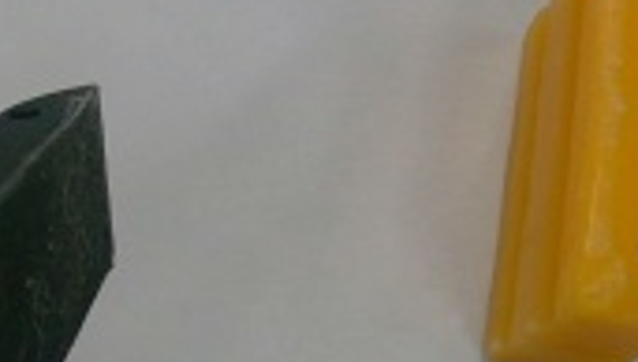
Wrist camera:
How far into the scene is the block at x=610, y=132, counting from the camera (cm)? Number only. 17
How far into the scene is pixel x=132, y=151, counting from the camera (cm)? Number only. 23
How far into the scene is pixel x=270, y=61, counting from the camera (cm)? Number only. 25
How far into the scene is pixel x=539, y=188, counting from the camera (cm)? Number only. 20
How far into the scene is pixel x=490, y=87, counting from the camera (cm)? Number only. 25
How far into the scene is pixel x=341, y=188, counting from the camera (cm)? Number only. 23
